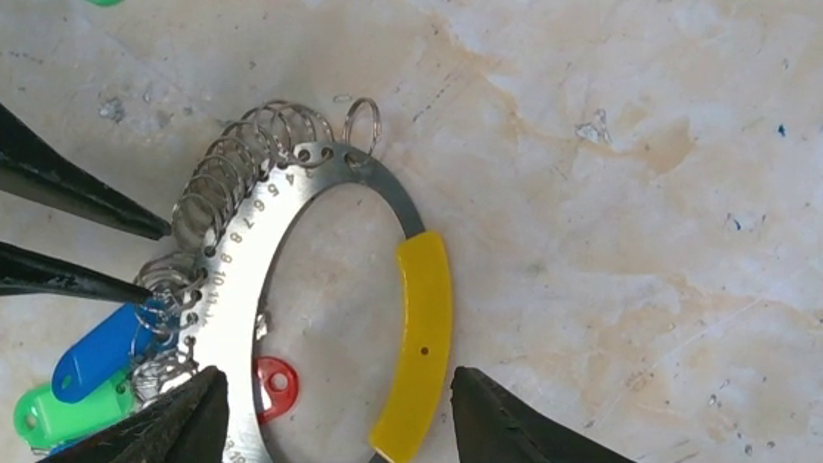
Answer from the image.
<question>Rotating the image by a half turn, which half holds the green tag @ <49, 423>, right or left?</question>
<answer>right</answer>
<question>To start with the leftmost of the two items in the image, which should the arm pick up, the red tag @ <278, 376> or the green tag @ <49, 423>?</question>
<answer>the green tag</answer>
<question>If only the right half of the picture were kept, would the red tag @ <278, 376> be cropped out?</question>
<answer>yes</answer>
